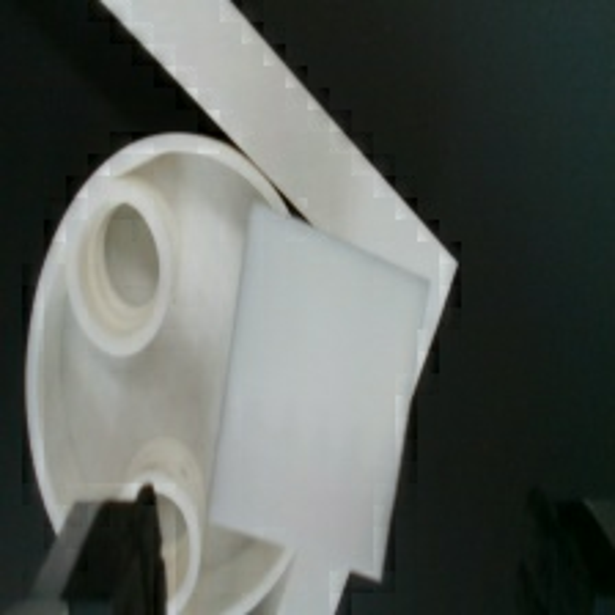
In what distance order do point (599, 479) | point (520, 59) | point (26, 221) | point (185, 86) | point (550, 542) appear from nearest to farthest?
point (550, 542) < point (185, 86) < point (26, 221) < point (520, 59) < point (599, 479)

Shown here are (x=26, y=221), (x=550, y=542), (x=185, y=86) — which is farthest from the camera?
(x=26, y=221)

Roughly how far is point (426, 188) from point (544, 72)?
0.191 ft

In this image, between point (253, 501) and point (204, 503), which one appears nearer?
point (253, 501)

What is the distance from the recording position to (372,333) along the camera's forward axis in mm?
84

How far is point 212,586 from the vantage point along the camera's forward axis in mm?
172

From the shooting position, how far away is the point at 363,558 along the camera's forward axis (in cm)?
8.9

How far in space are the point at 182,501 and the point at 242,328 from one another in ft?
0.30

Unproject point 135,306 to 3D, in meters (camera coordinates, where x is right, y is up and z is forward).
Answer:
(-0.068, -0.001, 0.168)

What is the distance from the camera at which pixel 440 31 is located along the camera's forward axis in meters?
0.18

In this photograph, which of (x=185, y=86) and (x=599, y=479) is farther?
(x=599, y=479)

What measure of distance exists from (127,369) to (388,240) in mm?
104

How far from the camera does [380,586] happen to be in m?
0.21

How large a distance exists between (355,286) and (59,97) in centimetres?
13.4

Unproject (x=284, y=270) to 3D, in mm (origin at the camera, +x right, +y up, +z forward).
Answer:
(-5, 3, 81)

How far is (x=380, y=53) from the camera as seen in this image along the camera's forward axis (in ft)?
0.58

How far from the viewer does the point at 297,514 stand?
0.09 metres

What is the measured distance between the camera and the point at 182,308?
170mm

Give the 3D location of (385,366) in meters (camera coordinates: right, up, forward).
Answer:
(0.015, -0.007, 0.085)

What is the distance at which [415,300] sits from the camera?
8.4cm

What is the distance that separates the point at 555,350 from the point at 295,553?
13.4cm

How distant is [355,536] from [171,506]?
116mm

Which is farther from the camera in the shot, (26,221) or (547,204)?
(547,204)
